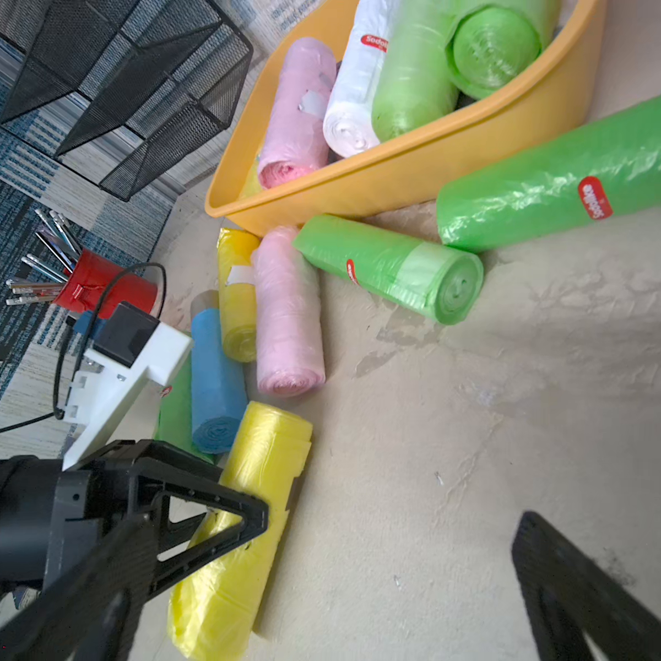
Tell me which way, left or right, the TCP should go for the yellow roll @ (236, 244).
left
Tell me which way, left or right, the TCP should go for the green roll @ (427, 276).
right
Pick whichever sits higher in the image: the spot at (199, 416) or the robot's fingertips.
In the image, the spot at (199, 416) appears higher than the robot's fingertips.
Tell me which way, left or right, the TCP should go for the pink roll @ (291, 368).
left
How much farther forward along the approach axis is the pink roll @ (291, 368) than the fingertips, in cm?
Looks like 16.0 centimeters.
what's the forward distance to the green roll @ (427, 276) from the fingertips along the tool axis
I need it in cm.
13.9 centimeters forward.
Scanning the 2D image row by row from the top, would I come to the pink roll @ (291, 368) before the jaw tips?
Yes.
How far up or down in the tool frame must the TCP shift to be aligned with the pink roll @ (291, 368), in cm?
The gripper should go 5.3 centimeters down.
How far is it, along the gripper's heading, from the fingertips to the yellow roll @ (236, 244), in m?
Around 0.317 meters forward.
